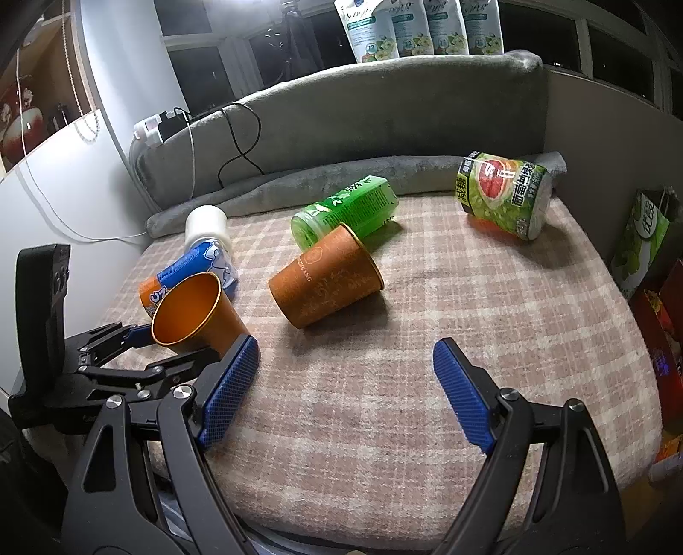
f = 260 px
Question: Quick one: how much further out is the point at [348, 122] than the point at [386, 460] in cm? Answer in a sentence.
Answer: The difference in camera distance, the point at [348, 122] minus the point at [386, 460], is 20.7 centimeters.

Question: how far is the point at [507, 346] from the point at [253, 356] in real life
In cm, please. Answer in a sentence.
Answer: The estimated distance from the point at [507, 346] to the point at [253, 356] is 17.8 centimeters.

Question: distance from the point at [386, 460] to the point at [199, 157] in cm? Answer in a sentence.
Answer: The segment joining the point at [386, 460] and the point at [199, 157] has a length of 53.2 centimeters.

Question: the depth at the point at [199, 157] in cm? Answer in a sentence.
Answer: From where the picture was taken, the point at [199, 157] is about 41.4 centimeters away.

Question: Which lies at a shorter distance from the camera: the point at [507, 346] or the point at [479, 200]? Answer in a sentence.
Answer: Between the point at [479, 200] and the point at [507, 346], the nearer to the camera turns out to be the point at [507, 346].

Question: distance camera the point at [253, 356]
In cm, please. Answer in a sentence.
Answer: The camera sees the point at [253, 356] at a depth of 10.8 centimeters.

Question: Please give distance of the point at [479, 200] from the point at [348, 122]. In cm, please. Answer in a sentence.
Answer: The segment joining the point at [479, 200] and the point at [348, 122] has a length of 22.2 centimeters.

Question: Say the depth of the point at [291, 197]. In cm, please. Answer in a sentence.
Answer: The point at [291, 197] sits 40.0 centimeters from the camera.

